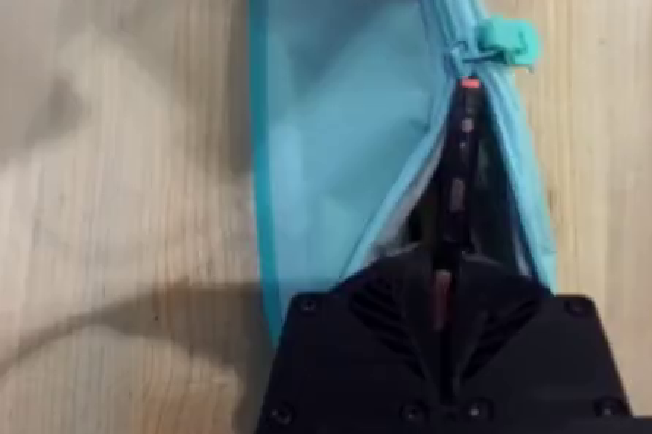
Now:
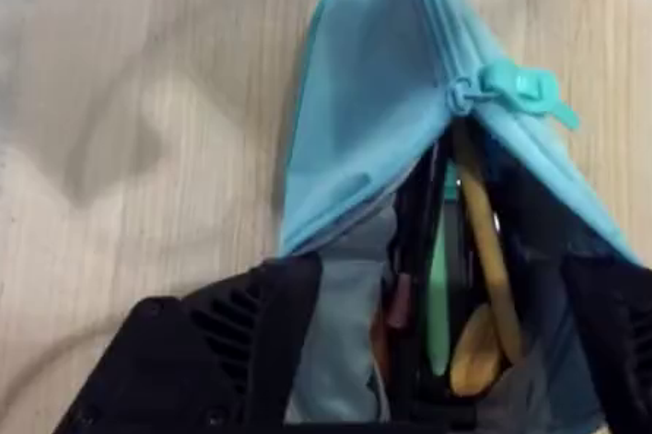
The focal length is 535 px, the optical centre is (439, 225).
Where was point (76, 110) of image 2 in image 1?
out of view
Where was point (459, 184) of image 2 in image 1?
moved
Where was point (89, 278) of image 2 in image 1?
[5, 247]
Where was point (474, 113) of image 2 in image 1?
moved
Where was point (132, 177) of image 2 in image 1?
[50, 141]
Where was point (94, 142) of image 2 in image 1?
[5, 103]
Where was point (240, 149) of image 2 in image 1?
[168, 111]
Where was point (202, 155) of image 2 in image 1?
[127, 117]
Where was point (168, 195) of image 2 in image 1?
[91, 159]
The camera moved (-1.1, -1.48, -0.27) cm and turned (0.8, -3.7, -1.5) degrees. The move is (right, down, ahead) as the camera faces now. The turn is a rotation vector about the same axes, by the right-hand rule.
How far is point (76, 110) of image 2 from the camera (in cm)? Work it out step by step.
In image 1: out of view, so can't triangulate
Depth by eye: about 23.2 cm
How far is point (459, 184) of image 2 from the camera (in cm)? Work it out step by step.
In image 1: it moved, so can't triangulate
Depth by eye: about 22.4 cm
